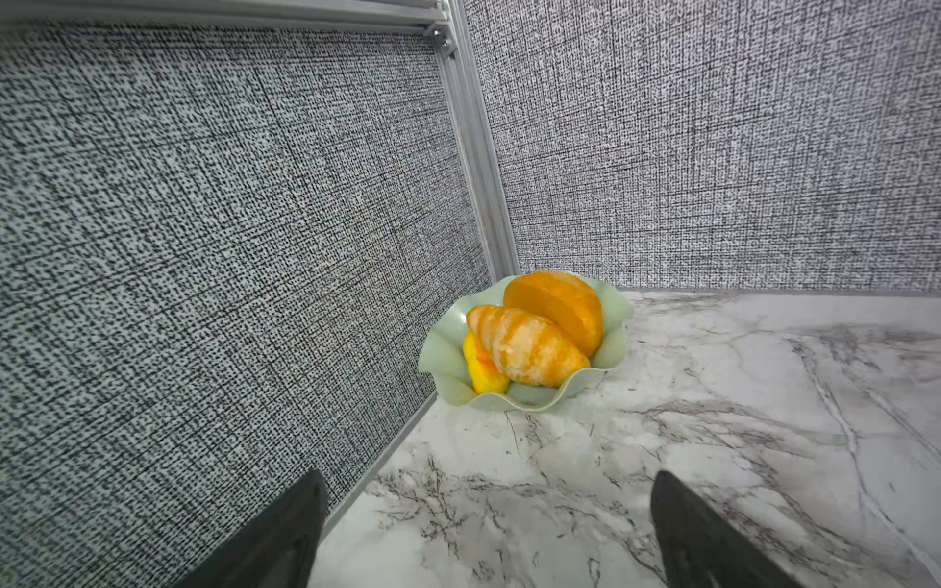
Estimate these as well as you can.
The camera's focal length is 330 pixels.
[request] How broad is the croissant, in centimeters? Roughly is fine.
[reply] 6 cm
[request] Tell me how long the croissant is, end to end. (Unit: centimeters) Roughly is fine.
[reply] 12 cm
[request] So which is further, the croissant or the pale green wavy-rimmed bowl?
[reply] the pale green wavy-rimmed bowl
